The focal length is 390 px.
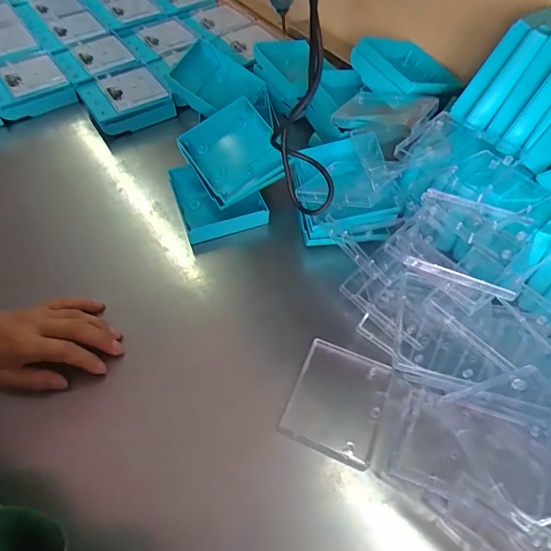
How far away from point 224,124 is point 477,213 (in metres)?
0.317

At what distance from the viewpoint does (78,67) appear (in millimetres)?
616

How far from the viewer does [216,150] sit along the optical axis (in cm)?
50.9

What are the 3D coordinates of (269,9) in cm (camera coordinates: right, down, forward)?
(-1.3, -55.1, 81.8)

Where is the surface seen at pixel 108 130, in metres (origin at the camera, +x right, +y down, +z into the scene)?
(-0.240, -0.208, 0.567)

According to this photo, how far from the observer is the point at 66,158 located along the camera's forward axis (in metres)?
0.547

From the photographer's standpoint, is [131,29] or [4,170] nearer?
[4,170]

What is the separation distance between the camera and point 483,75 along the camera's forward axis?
0.393 metres

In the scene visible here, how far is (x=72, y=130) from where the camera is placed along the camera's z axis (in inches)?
22.39

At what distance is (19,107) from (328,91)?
44.8 cm

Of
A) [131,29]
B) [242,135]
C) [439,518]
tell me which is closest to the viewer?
[439,518]

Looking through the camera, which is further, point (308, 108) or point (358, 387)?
point (308, 108)

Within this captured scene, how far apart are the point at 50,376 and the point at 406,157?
410mm

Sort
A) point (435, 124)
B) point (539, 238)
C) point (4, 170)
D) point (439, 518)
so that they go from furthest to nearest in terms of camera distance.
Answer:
point (4, 170) → point (435, 124) → point (539, 238) → point (439, 518)

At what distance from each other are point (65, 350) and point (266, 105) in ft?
1.453

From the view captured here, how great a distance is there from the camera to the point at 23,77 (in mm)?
605

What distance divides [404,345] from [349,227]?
14.3 centimetres

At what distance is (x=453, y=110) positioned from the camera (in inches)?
16.84

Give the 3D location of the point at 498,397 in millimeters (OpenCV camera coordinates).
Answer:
(190, 104, 337)

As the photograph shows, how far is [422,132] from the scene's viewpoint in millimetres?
418

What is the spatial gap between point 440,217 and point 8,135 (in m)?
0.610

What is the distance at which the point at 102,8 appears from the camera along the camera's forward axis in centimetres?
73.2

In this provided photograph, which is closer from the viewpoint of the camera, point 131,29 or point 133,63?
point 133,63
